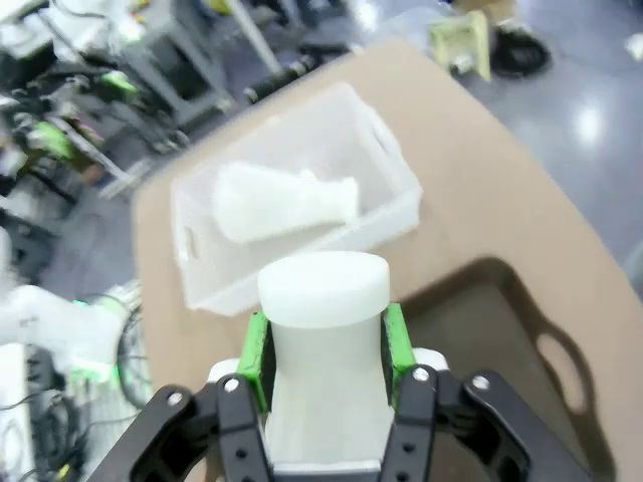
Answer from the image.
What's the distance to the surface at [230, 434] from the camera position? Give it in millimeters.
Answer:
84 mm.
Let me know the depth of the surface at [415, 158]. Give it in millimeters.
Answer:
463 mm.
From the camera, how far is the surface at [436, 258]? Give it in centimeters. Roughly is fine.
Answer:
40 cm.
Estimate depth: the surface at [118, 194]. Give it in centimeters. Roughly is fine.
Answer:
226 cm.
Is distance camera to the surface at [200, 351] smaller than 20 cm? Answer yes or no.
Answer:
No.
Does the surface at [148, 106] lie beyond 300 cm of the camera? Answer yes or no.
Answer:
No.
